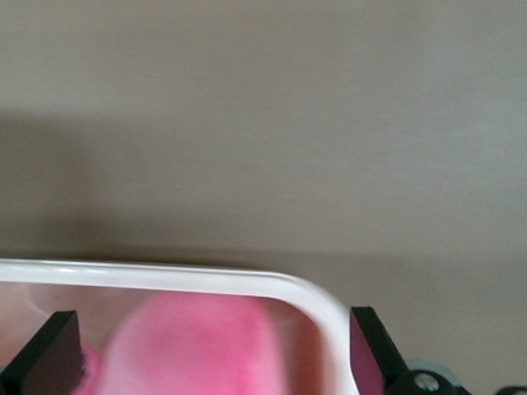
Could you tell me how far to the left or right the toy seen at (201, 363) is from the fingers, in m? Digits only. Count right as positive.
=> -0.018
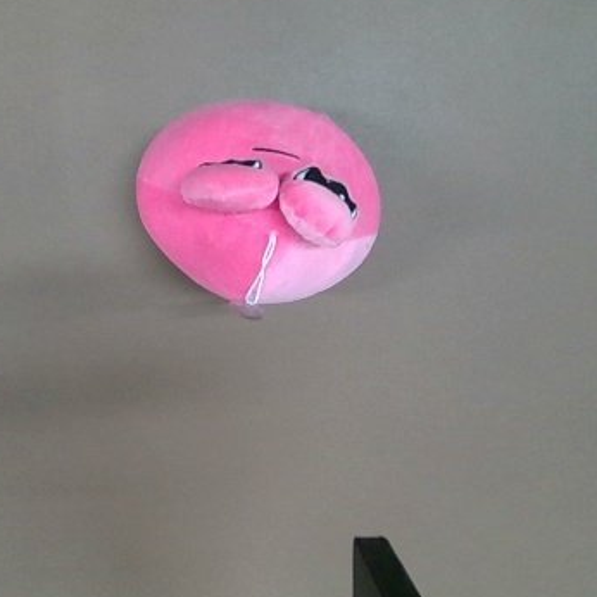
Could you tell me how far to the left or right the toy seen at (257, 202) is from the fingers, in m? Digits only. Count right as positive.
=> +0.049
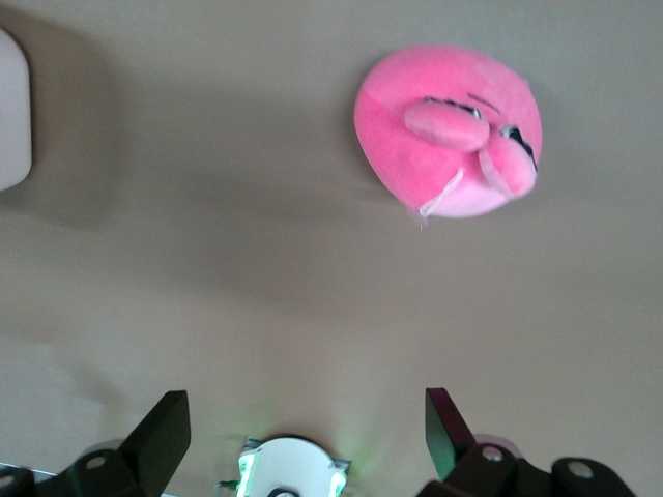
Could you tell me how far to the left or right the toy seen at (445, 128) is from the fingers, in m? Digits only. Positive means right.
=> +0.093
